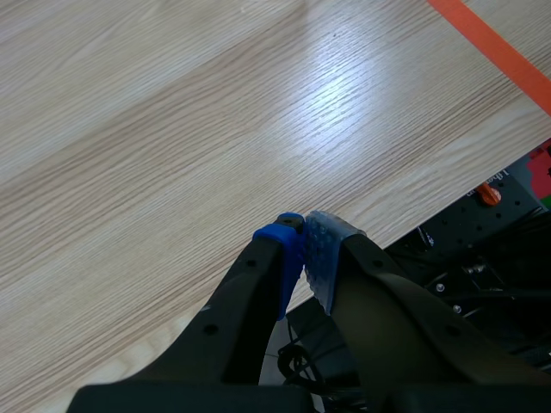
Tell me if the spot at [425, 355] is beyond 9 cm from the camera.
no
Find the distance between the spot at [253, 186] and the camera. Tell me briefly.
Around 24.1 cm.
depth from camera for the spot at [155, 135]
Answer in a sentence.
The depth is 26.1 cm.
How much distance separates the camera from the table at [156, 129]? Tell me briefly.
Approximately 26.3 cm.
